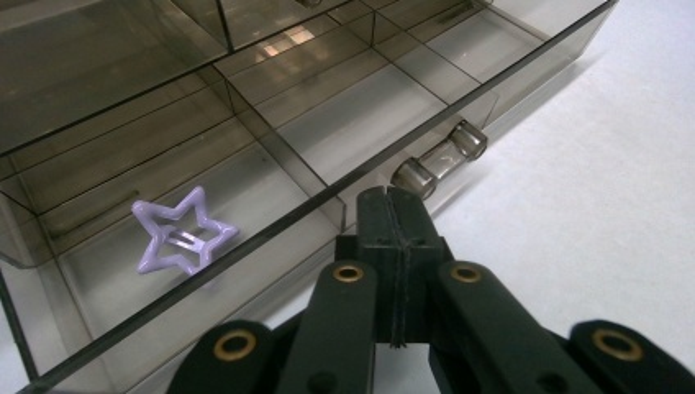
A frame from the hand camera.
How far does the camera sit from the smoky drawer seen at (269, 140)?
It's about 13.0 centimetres away.
Let me know whether the lilac star clip seen at (182, 232) is farther from the camera than 6 centimetres.
Yes
As seen in the photo, which lies farther from the camera: the spot at pixel (392, 71) or the spot at pixel (297, 299)?
I'd go with the spot at pixel (392, 71).
Distance of the spot at pixel (263, 297) from the lens?
Somewhere near 9.7 centimetres.
If you measured from the camera, would the spot at pixel (574, 261) or the spot at pixel (412, 274) be closer?
It looks like the spot at pixel (412, 274) is nearer.
How far off is the spot at pixel (663, 255) from whoever took this picture?
11.9 centimetres.
If I drew a straight line from the lilac star clip seen at (182, 232) to the smoky drawer seen at (269, 140), how long would it be?
The distance is about 4.5 centimetres.
Depth reading at the spot at pixel (546, 166)?
About 13.8 centimetres.
